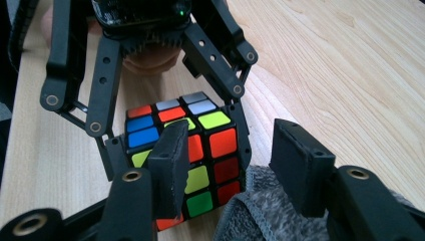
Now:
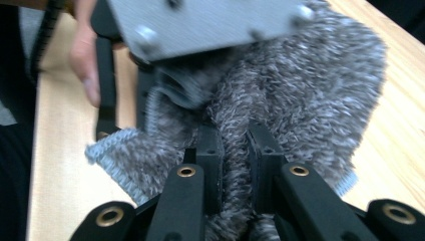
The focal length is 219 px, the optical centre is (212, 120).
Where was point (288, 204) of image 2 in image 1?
on the gripper
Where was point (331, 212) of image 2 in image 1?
on the gripper
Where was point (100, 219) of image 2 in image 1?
on the gripper
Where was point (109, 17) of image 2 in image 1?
out of view
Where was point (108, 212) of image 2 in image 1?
on the gripper
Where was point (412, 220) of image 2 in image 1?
on the gripper
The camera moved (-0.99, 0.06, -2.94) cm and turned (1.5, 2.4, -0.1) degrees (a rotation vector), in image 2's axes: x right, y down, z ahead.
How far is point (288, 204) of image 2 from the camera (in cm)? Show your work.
In image 1: it moves with the camera, so can't triangulate
Estimated depth ≈ 6.2 cm
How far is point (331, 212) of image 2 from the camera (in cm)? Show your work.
In image 1: it moves with the camera, so can't triangulate
Estimated depth ≈ 5.2 cm
